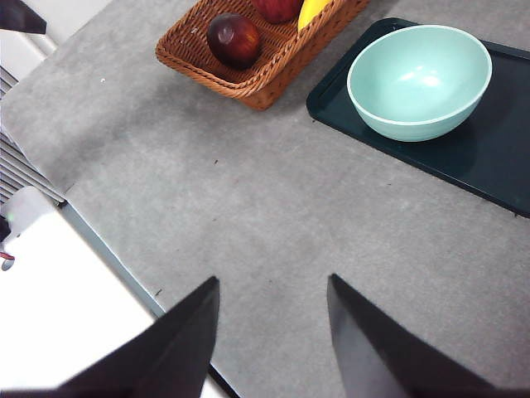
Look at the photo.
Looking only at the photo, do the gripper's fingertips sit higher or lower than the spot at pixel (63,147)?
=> lower
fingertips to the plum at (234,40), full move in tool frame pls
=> 4.5 centimeters left, then 8.6 centimeters up, then 38.6 centimeters forward
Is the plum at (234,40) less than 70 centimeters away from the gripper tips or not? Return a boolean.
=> true
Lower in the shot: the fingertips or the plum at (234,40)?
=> the fingertips
